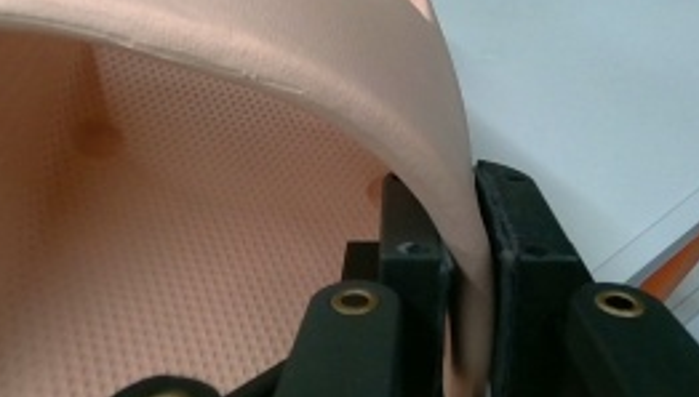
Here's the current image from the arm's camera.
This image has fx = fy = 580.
Operator: Distance of the spot at 281,201 from the lens? Answer in a sentence.
Robot: From where the picture was taken, the spot at 281,201 is about 16.3 cm away.
Operator: Let me know the depth of the spot at 134,219. Answer in a sentence.
Robot: Seen from the camera, the spot at 134,219 lies at a depth of 15.0 cm.
Operator: Give the depth of the spot at 684,62 relative to the camera. Answer in a sentence.
Robot: The spot at 684,62 appears at a camera distance of 25.4 cm.
Operator: Q: distance between the spot at 321,150 and the spot at 281,201? Answer in a sentence.
Robot: The distance of the spot at 321,150 from the spot at 281,201 is about 1.8 cm.
Operator: Which one's nearer, the spot at 110,270 or the spot at 444,129? Answer in a sentence.
Robot: Weighing the spot at 110,270 against the spot at 444,129 for camera distance, the nearer is the spot at 444,129.
